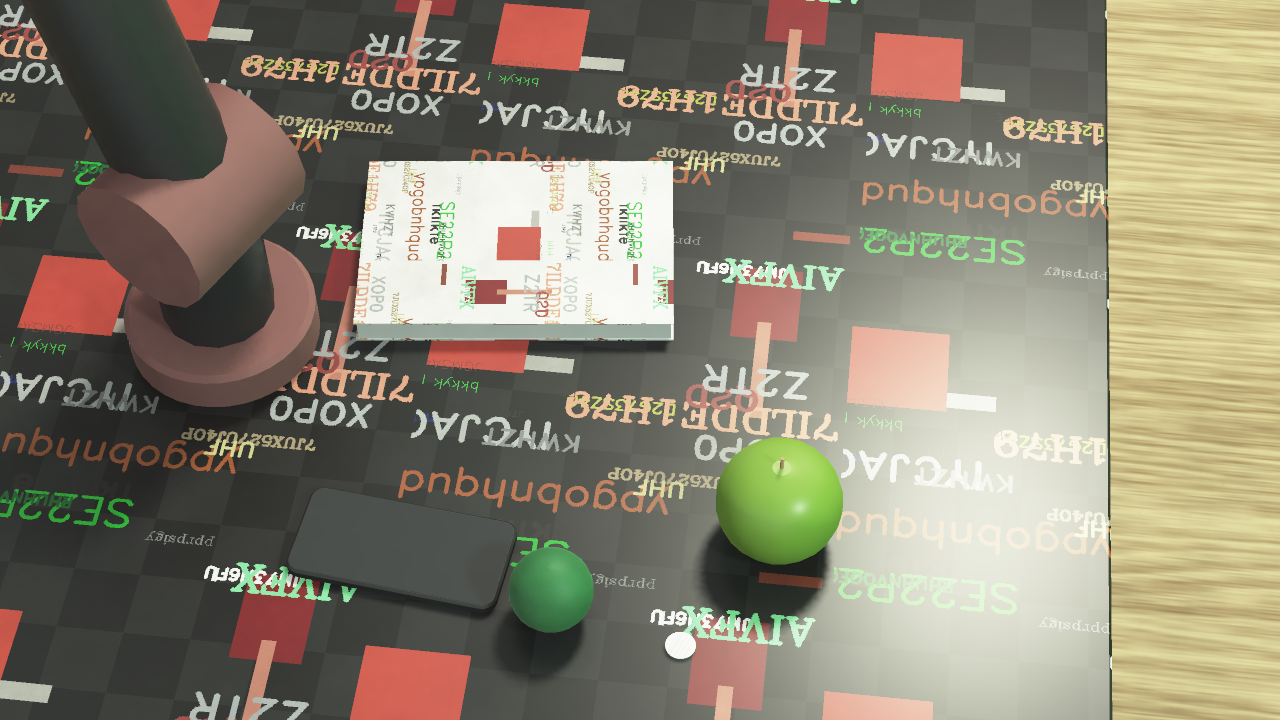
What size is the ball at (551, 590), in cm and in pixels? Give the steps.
True size ~ 5.3 cm
Edge pixels: (532, 551), (570, 627)
Apparent size = sqrt((570 - 532)**2 + (627 - 551)**2) = 85 px
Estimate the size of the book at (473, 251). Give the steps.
True size ~ 22.2 cm
Edge pixels: (361, 251), (672, 251)
Apparent size = 672 - 361 = 311 px
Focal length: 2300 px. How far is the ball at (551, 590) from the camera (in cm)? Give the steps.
Depth = focal length * true size / apparent size = 2300 * 5.3 / 85 = 143.4 cm
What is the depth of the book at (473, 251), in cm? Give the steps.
Depth = focal length * true size / apparent size = 2300 * 22.2 / 311 = 164.2 cm
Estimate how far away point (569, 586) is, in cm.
144.4
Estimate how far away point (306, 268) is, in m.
1.664
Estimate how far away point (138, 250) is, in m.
1.483
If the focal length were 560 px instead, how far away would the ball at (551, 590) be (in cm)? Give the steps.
Depth = focal length * true size / apparent size = 560 * 5.3 / 85 = 34.9 cm
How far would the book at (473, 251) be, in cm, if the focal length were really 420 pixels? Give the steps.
Depth = focal length * true size / apparent size = 420 * 22.2 / 311 = 30.0 cm
